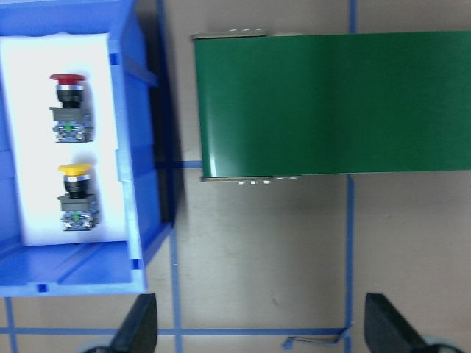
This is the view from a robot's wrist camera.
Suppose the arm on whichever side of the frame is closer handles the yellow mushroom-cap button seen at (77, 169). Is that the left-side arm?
yes
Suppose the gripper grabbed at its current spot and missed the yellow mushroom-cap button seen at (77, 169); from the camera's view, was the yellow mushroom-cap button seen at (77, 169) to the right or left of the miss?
left
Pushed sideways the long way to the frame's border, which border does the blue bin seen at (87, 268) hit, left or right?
right
